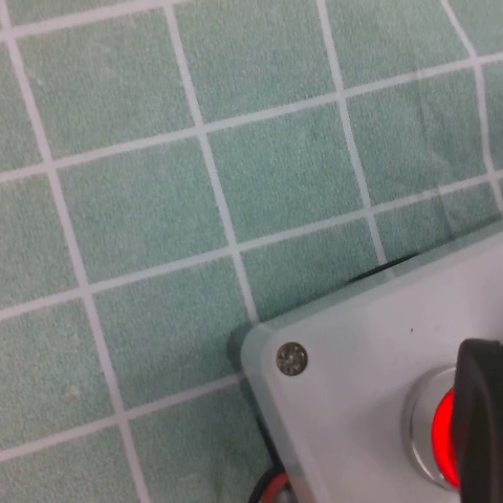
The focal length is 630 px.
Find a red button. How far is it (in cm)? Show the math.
Position in the image: (440, 432)
Edges: (441, 400), (446, 480)
Span in pixels = sqrt((446 - 441)^2 + (480 - 400)^2) = 80 px
Real span ≈ 1.6 cm
Depth = focal length * real span / span in pixels = 630 * 1.6 / 80 = 12.6 cm
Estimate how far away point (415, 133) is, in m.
0.213
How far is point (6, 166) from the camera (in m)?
0.190
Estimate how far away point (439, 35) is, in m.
0.218
